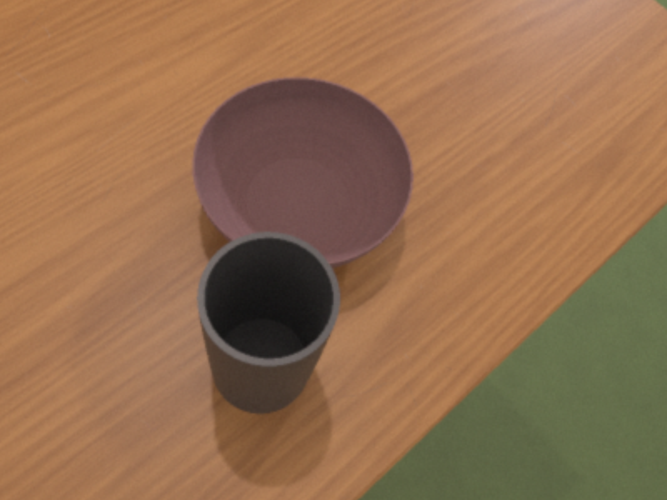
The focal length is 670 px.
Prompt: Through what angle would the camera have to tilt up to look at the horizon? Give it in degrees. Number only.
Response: 64

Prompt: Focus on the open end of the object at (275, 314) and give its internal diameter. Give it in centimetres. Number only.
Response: 5.7

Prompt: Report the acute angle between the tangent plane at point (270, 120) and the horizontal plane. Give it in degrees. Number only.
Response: 53

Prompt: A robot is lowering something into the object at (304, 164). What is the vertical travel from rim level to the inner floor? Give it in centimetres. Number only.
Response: 4.6

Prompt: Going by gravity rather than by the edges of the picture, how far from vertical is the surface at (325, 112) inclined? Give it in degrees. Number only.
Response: 31

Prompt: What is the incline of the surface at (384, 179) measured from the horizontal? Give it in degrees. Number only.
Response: 54

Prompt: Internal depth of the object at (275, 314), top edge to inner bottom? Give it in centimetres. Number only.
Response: 10.5

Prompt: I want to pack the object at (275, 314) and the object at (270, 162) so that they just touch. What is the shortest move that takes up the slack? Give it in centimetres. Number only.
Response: 1.3

